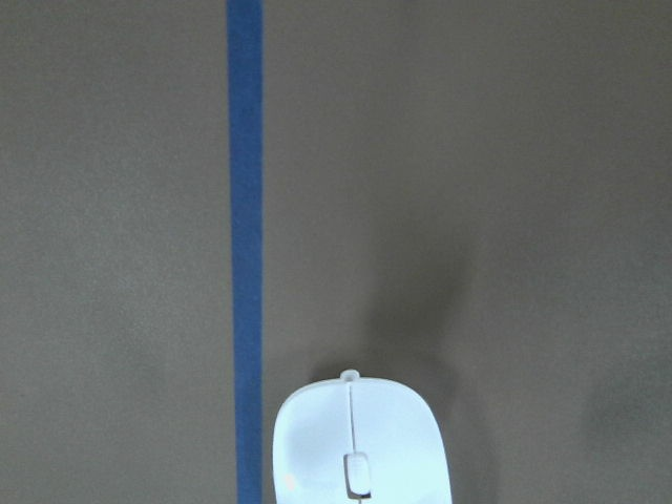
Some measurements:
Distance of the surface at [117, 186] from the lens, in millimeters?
Somewhere near 156 mm.
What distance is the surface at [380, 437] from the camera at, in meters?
Maybe 0.15 m.
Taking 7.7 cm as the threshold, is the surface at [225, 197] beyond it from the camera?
yes
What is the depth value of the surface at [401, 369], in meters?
Close to 0.17 m.
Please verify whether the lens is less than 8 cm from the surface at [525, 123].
no
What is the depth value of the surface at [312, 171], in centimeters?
15 cm from the camera.
